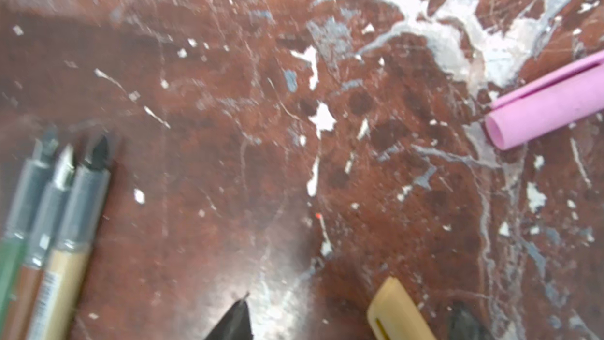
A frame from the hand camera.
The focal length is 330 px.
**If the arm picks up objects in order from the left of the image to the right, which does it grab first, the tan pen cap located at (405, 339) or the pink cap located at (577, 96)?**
The tan pen cap

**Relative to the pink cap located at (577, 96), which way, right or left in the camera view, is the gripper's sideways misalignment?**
Left

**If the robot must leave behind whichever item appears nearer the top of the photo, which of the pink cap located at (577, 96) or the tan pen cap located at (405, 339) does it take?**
The tan pen cap

